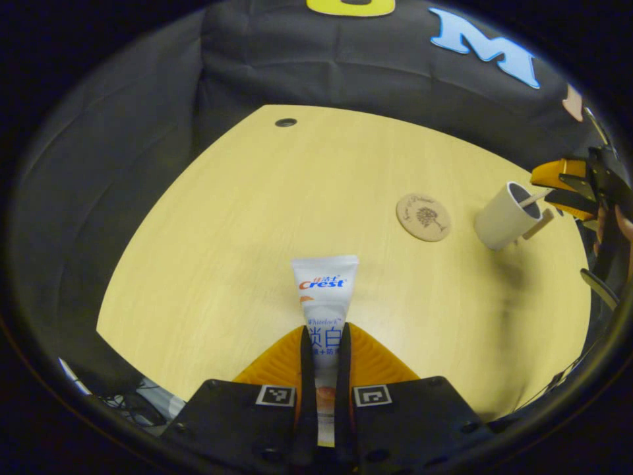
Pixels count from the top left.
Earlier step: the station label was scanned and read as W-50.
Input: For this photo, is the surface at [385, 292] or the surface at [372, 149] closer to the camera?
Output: The closer one is the surface at [385, 292].
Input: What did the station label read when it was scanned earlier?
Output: The station label read W-50.
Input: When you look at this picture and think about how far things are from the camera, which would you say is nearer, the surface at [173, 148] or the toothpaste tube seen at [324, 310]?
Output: The toothpaste tube seen at [324, 310], I think.
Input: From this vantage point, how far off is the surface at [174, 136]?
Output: Roughly 0.584 m from the viewpoint.
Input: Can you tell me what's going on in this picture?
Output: A gripper with yellow-orange fingers is at a white tube on a light wooden table, with a round coaster and a cup nearby and another gripper at the right.
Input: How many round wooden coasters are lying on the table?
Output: One
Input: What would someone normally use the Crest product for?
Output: Cleaning teeth
